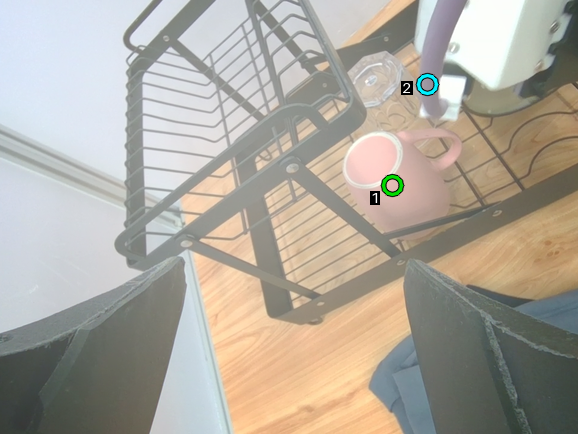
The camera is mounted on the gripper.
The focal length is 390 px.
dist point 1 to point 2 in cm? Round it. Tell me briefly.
Somewhere around 16 centimetres.

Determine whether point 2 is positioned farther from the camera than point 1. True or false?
false

